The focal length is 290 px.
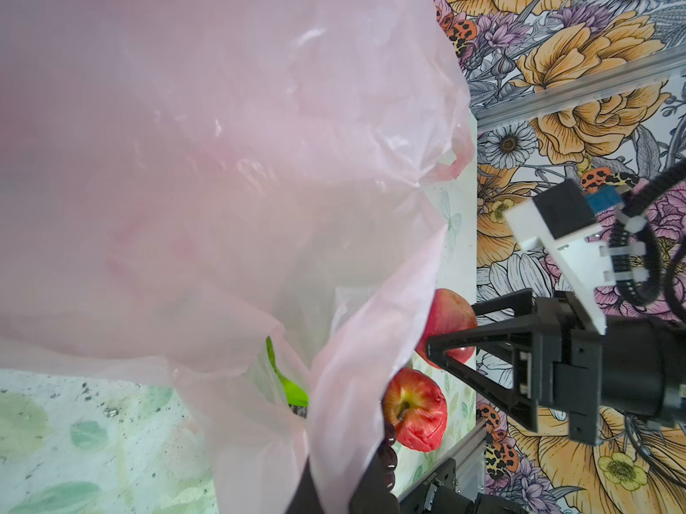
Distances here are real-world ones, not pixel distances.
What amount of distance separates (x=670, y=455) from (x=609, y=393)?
0.610 meters

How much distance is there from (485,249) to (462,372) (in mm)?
636

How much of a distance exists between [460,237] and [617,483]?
534mm

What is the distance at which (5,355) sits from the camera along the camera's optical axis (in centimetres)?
15.4

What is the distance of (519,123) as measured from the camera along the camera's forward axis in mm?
744

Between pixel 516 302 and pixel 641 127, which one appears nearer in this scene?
pixel 516 302

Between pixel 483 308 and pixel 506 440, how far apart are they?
641mm

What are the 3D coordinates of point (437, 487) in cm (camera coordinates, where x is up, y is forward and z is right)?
(-35.1, 48.2, 15.3)

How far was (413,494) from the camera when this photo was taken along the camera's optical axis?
45.5 cm

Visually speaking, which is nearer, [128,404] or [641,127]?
[128,404]

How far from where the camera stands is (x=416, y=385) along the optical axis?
10.92 inches

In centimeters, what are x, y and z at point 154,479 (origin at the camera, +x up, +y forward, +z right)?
(-14.5, 20.6, -13.1)

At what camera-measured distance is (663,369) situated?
169 mm

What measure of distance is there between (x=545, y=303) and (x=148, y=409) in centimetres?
29.2

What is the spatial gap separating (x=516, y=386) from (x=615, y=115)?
73.4cm

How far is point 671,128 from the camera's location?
56.1 cm

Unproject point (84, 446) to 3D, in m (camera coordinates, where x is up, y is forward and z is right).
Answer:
(-0.108, 0.179, -0.157)

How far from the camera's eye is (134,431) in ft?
0.647

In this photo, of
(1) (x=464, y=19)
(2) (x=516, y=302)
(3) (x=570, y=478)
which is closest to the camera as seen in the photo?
(2) (x=516, y=302)

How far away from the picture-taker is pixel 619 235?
0.182 meters

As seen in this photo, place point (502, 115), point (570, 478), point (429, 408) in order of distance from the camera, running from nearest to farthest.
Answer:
point (429, 408), point (570, 478), point (502, 115)

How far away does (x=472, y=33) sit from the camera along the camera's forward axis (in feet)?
1.766

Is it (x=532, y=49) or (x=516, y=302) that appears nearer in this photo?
(x=516, y=302)
